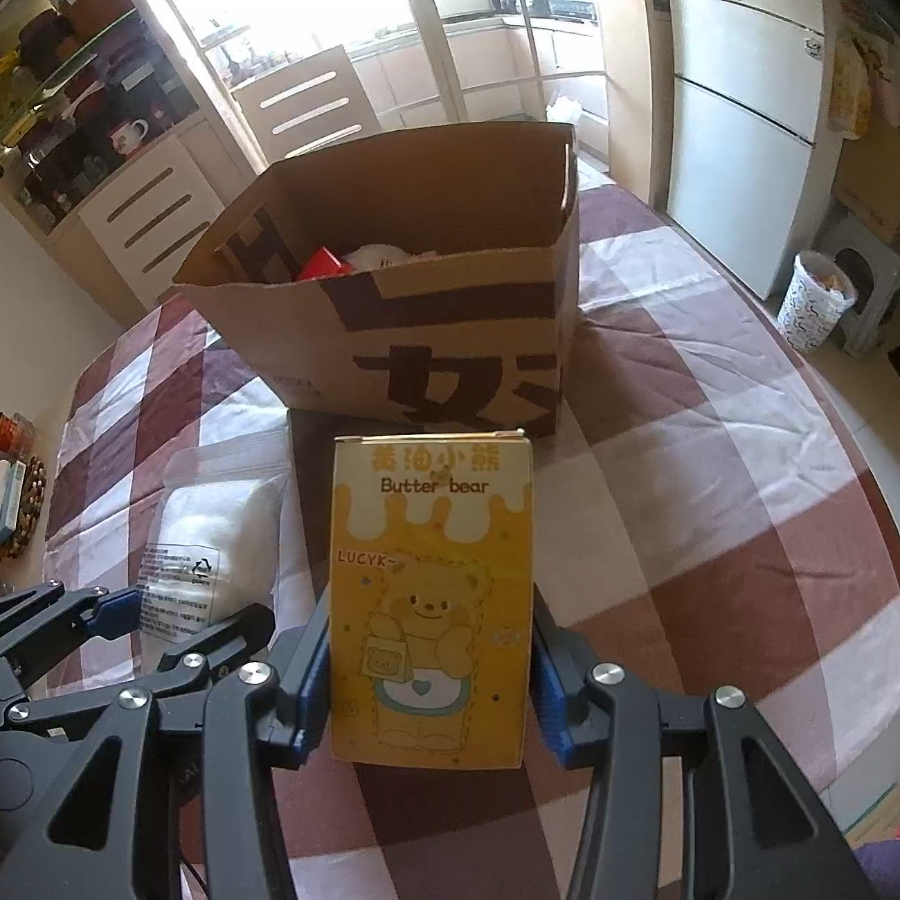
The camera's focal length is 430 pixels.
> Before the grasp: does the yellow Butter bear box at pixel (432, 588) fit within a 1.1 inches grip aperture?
no
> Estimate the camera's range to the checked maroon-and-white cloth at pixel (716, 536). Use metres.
Looks like 0.229 metres.
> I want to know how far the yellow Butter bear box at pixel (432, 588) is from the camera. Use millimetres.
Somewhere near 91 millimetres.
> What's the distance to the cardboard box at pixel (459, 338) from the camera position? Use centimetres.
I'd estimate 19.2 centimetres.
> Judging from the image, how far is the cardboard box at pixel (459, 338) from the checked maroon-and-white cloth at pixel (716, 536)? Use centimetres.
Somewhere around 20.5 centimetres.
